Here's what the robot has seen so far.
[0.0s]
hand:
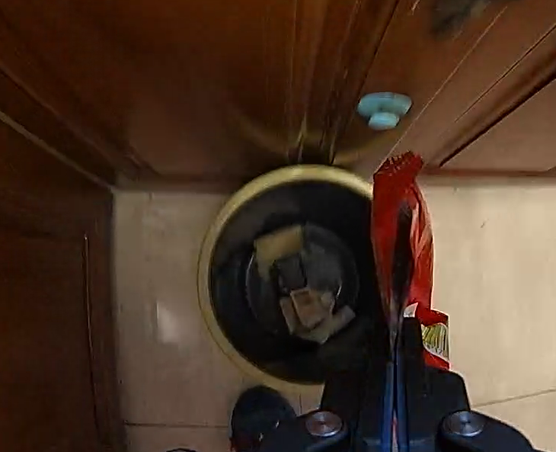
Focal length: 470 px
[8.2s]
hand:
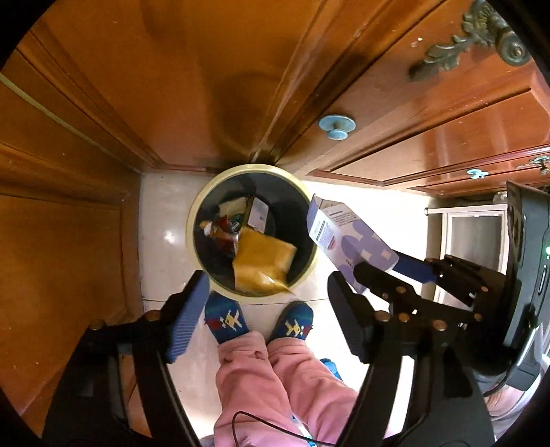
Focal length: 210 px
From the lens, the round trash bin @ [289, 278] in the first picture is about 68.7 cm away.
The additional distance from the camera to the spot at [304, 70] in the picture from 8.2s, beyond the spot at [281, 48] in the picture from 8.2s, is 2.1 cm.
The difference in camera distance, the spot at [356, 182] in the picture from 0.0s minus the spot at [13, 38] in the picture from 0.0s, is 28.7 cm.
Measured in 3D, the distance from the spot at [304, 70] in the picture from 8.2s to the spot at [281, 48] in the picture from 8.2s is 2.7 cm.
